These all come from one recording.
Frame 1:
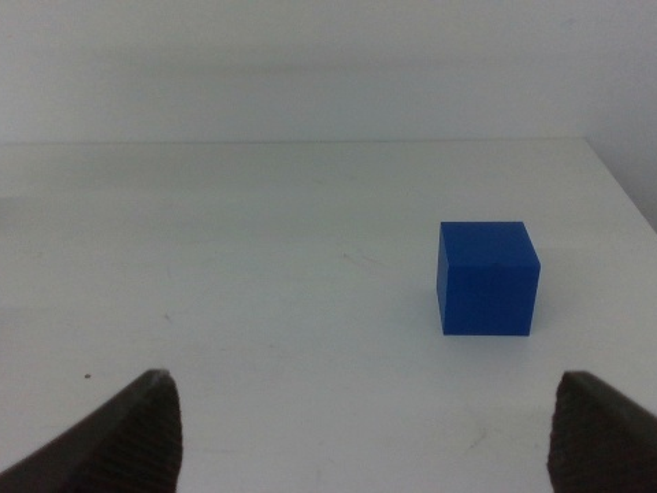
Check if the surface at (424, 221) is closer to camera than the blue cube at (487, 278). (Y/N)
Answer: N.
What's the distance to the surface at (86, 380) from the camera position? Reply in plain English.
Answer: 0.355 metres from the camera.
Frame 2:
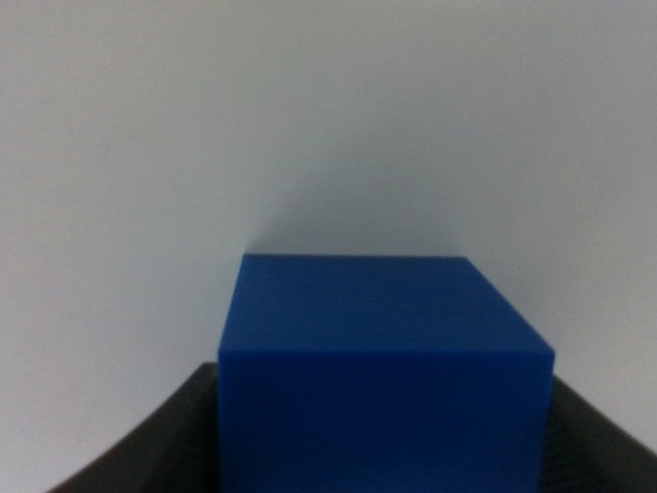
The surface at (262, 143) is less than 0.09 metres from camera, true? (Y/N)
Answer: N.
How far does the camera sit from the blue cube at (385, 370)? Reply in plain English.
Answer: Depth: 0.099 metres.
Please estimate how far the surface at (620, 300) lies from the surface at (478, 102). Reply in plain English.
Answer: Close to 0.063 metres.
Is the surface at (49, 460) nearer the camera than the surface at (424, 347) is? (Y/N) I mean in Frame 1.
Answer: Y.
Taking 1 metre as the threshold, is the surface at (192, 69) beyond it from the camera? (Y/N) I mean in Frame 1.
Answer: N.
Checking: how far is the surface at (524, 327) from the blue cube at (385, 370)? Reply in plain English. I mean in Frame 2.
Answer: I'd say 0.031 metres.
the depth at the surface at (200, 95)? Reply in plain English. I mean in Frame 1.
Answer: Its depth is about 0.621 metres.
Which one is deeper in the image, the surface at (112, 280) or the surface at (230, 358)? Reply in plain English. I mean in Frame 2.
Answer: It's the surface at (112, 280).
